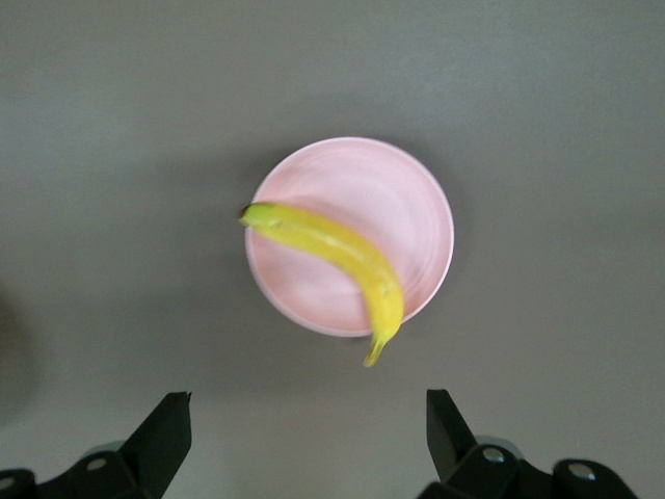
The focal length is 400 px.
claw tip to the banana distance (mm) = 216
Wrist camera up/down from the gripper axis toward the pink plate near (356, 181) = up
fingertip approach distance the pink plate (mm) = 233
the pink plate side relative to gripper (left/right) = right
